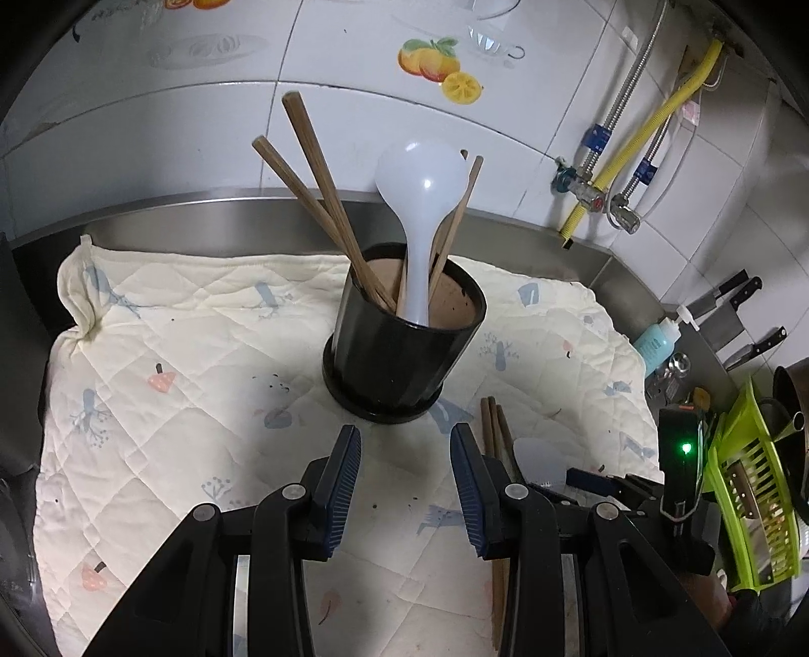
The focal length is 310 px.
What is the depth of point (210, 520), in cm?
6.2
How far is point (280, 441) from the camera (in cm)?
21.7
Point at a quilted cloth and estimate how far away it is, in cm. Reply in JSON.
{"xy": [186, 391], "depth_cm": 21.1}
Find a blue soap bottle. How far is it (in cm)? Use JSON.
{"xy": [656, 345], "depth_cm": 42.2}
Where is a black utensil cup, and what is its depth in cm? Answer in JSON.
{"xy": [386, 368], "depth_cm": 21.2}
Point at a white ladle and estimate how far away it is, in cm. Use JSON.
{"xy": [422, 179], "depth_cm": 22.2}
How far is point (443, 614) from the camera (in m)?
0.162
